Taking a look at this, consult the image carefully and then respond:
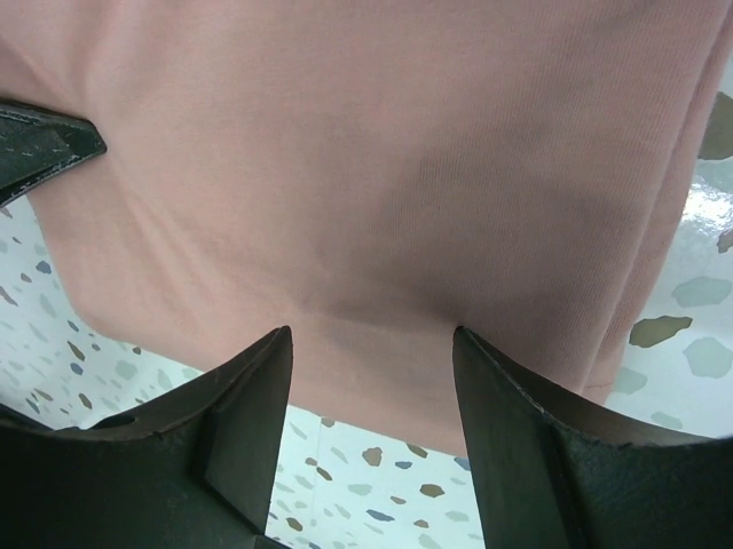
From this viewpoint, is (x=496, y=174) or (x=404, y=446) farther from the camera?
(x=404, y=446)

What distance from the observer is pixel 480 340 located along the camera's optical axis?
0.13 meters

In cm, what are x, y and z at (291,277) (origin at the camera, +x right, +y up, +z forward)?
(-3.2, 0.2, 17.3)

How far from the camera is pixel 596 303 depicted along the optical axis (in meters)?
0.13

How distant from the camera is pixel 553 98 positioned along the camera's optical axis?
4.39 inches

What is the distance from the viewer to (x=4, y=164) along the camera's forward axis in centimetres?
17.2

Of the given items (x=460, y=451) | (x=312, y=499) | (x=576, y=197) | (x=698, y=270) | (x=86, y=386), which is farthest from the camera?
(x=86, y=386)

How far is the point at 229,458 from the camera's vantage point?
3.35 inches

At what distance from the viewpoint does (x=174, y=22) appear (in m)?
0.14

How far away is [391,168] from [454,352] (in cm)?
6.2

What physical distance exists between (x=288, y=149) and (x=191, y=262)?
7.6 cm

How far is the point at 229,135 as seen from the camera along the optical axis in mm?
154

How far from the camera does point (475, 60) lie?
0.373 feet

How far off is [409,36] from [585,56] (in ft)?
0.14

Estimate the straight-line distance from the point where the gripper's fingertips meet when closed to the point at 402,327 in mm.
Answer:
17

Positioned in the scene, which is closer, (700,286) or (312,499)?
(700,286)

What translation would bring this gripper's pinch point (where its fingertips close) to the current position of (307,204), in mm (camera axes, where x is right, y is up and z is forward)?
(-22, 45, 6)

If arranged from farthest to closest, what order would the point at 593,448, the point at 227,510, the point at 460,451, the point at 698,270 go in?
the point at 460,451
the point at 698,270
the point at 227,510
the point at 593,448

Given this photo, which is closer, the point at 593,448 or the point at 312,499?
the point at 593,448

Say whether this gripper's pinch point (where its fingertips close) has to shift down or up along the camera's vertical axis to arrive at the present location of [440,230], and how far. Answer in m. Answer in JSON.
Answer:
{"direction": "up", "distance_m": 0.034}

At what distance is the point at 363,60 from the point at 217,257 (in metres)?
0.10

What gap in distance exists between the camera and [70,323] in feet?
1.01

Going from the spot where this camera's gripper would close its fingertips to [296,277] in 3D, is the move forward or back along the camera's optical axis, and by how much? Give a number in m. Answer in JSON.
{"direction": "forward", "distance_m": 0.023}

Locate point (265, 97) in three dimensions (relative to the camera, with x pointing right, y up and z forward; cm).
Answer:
(-3.5, 5.8, 14.2)

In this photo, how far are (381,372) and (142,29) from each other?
0.473 feet

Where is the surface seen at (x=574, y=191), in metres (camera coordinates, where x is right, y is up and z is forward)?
(0.053, 0.024, 0.119)

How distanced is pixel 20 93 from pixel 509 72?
18.2cm
